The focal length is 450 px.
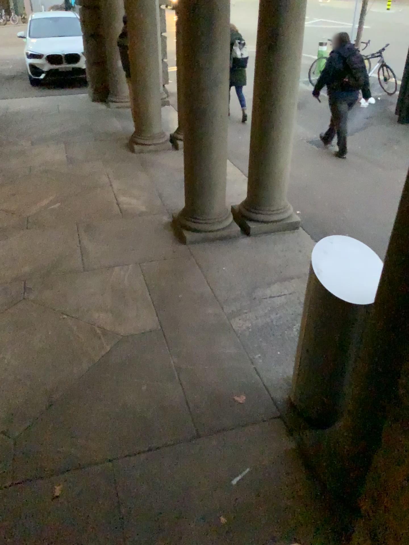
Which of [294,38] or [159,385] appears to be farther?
[294,38]

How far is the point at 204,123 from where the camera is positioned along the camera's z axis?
13.0 ft

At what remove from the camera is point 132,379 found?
9.53ft

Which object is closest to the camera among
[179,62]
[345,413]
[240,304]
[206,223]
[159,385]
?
[345,413]

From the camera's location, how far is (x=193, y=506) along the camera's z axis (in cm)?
219

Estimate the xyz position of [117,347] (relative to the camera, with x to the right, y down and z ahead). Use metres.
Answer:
(-0.61, 0.56, 3.17)

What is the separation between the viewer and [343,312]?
7.17 ft

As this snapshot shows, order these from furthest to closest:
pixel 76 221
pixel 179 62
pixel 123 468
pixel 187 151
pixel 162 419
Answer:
pixel 76 221 → pixel 187 151 → pixel 179 62 → pixel 162 419 → pixel 123 468

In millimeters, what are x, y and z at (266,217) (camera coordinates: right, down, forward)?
(645, -509, 4641)

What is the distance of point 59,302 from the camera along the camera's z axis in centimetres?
361

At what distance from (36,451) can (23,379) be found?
584mm

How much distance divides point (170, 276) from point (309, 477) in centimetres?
207

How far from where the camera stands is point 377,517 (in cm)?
129

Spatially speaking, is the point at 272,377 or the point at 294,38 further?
the point at 294,38

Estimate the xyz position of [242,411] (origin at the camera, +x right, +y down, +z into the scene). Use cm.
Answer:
(23, 86, 270)

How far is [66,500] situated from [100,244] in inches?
102

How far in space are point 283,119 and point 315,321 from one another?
8.01 ft

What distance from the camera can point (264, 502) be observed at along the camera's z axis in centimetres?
221

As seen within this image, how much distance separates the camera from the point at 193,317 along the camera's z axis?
3.45 m

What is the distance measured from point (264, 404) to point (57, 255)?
247 centimetres

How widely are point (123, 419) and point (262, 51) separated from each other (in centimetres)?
321

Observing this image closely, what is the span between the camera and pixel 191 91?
3910 millimetres

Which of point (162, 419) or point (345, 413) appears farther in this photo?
point (162, 419)
